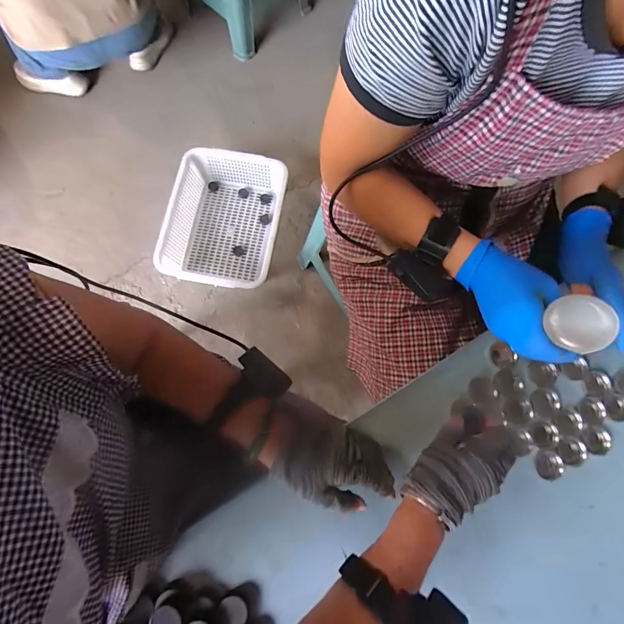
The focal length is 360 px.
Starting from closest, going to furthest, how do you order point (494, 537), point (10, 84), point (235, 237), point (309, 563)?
point (309, 563) < point (494, 537) < point (235, 237) < point (10, 84)

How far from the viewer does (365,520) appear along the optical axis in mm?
428

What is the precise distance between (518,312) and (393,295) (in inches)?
7.47

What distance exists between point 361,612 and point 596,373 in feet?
1.32

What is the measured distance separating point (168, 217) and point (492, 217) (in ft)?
3.01

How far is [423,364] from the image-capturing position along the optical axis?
0.53m

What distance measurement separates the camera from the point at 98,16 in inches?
41.53

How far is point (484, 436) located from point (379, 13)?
1.320 feet

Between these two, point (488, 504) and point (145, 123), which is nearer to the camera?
point (488, 504)

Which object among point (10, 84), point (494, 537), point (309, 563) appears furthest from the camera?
point (10, 84)

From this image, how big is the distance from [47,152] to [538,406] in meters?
1.76

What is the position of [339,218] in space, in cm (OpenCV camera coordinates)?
(4.4, -15.1, 58.3)

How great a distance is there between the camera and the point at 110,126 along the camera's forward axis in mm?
1479

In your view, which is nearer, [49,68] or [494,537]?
[494,537]

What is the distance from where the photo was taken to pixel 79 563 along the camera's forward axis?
24.9cm

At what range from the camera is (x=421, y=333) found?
1.765ft

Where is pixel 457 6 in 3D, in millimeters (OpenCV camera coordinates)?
(101, -212, 252)

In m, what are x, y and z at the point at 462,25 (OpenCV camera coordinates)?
(0.110, -0.209, 0.264)

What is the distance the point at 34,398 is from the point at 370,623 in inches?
12.19

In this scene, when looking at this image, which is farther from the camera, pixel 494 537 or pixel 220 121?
pixel 220 121

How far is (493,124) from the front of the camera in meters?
0.35

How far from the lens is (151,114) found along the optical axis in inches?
57.31

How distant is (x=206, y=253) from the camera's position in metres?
1.19
